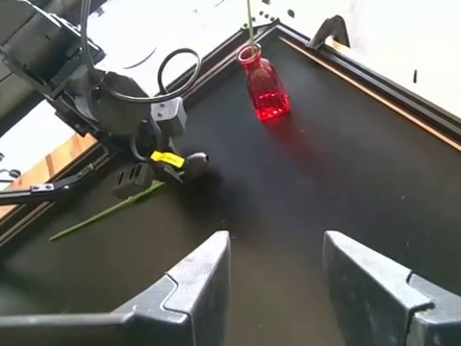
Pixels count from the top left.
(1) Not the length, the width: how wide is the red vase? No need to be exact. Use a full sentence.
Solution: The physical width of the red vase comes out to 48mm.
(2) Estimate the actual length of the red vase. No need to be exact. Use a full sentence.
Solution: At full length, the red vase measures close to 114mm.
